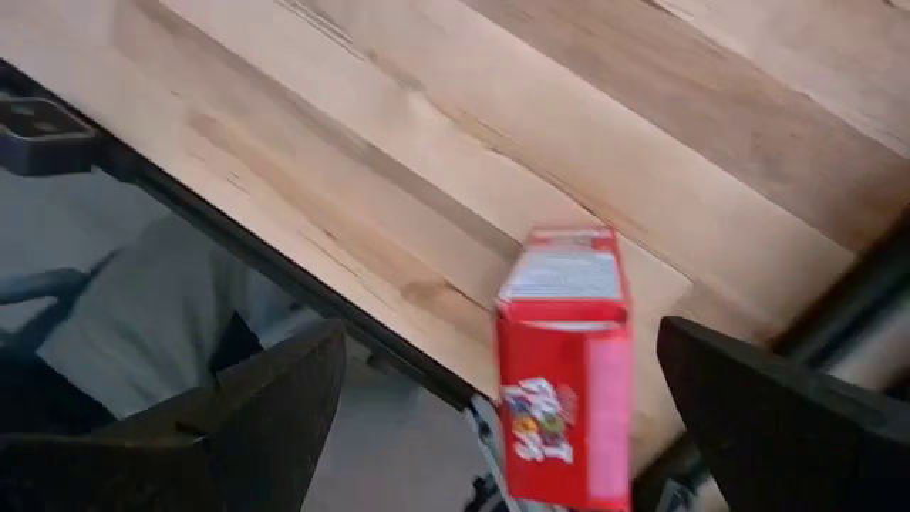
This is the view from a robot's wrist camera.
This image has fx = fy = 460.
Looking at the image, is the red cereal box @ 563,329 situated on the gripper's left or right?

Right for the red cereal box @ 563,329.

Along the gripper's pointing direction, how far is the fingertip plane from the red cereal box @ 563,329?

It's 2.8cm.

